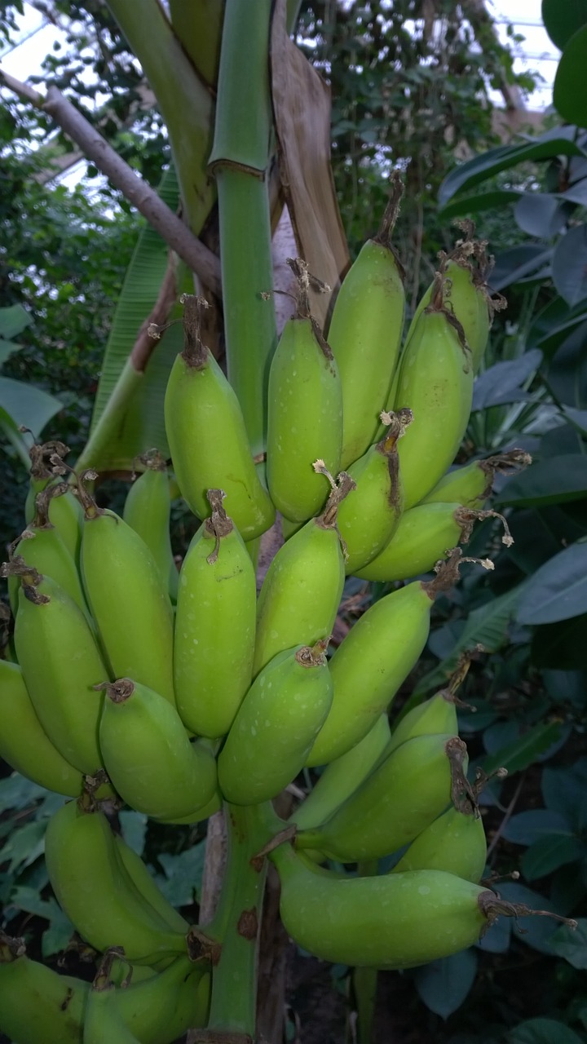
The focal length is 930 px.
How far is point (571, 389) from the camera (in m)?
0.813
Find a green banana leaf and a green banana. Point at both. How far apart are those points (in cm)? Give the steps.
Green banana leaf: pixel (121, 345), depth ≈ 75.2 cm
Green banana: pixel (368, 334), depth ≈ 47.9 cm
Gap in the image plane ≈ 18.3 cm
Depth gap = 75.2 − 47.9 = 27.3 cm
Straight-line distance = √(gap in the image plane² + depth gap²) = √(18.3² + 27.3²) = 32.9 cm
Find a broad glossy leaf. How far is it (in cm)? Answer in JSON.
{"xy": [508, 160], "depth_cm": 74.5}
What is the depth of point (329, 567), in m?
0.424
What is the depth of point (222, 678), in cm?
42.7
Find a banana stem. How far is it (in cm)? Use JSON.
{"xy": [240, 921], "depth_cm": 45.0}
